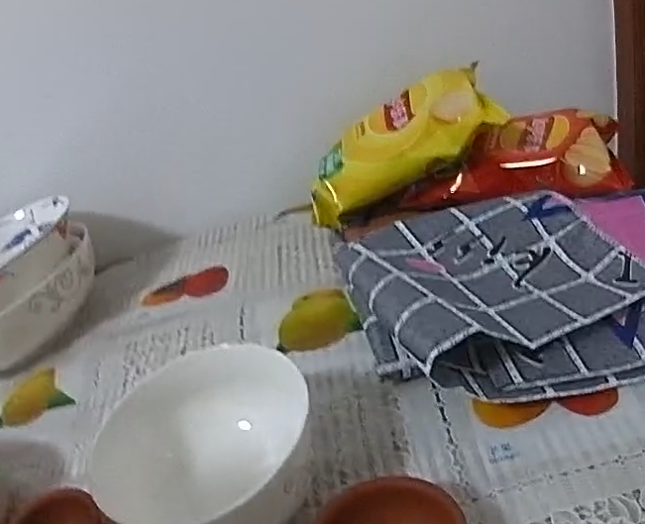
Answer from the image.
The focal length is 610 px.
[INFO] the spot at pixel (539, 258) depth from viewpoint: 38.9 cm
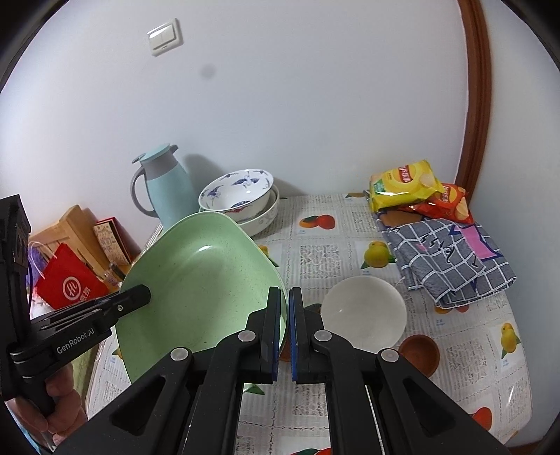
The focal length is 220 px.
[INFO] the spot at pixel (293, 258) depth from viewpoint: 42.3 cm
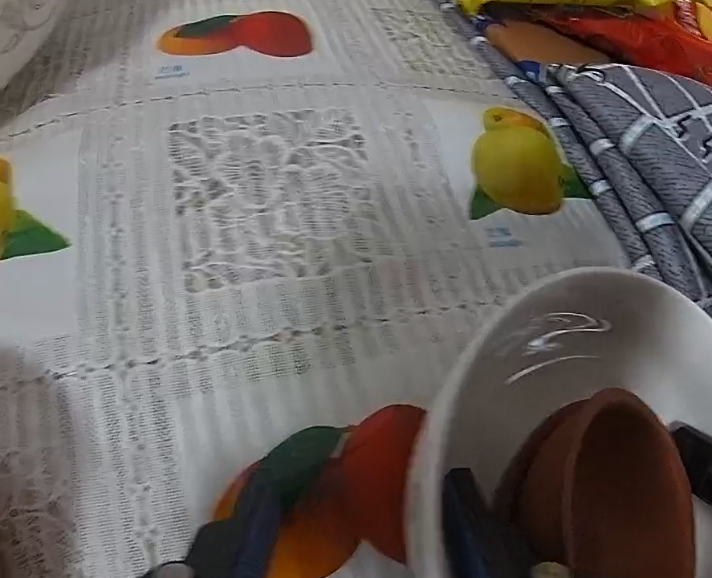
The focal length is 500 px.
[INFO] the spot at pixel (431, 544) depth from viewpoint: 8.0 cm
